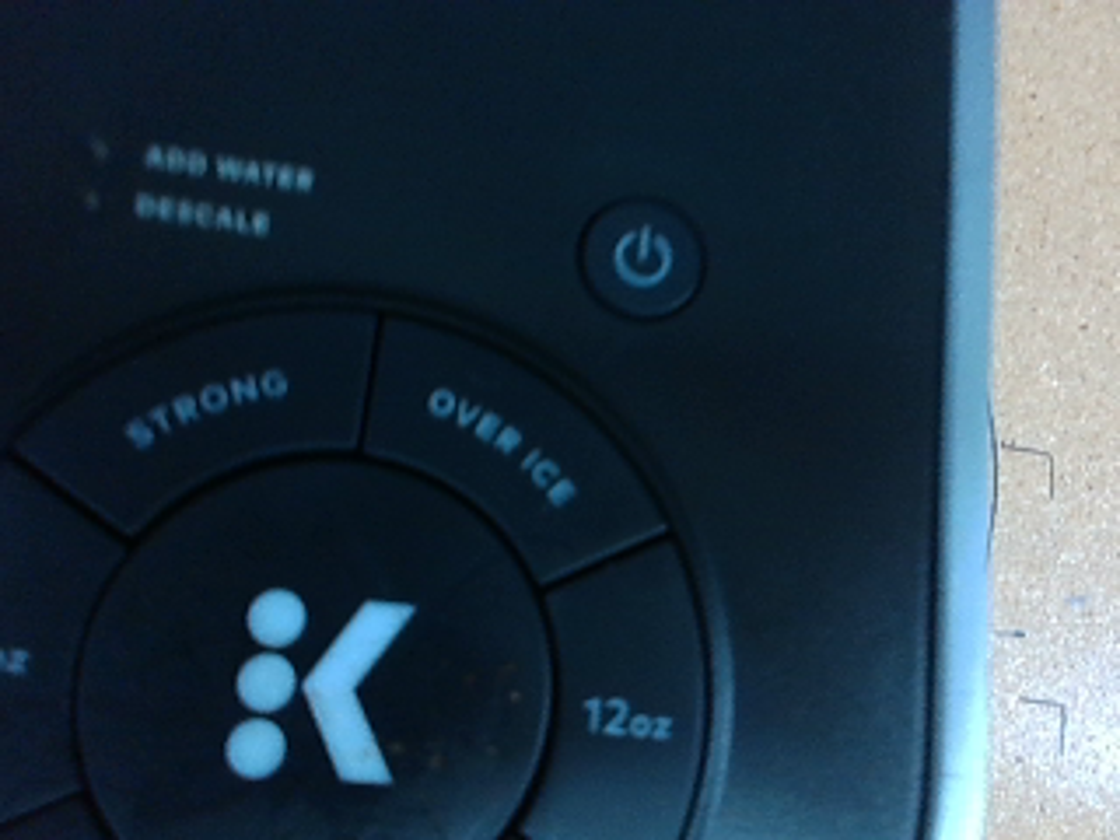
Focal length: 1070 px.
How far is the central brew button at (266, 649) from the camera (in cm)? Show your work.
Physical size ≈ 3.8 cm
Endpoints: (85, 649), (547, 649)
Apparent size = 547 − 85 = 462 px
Depth = focal length × physical size / apparent size = 1070 × 3.8 / 462 = 8.8 cm
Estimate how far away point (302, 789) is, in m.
0.089
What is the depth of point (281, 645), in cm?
9.0
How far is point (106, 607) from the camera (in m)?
0.089
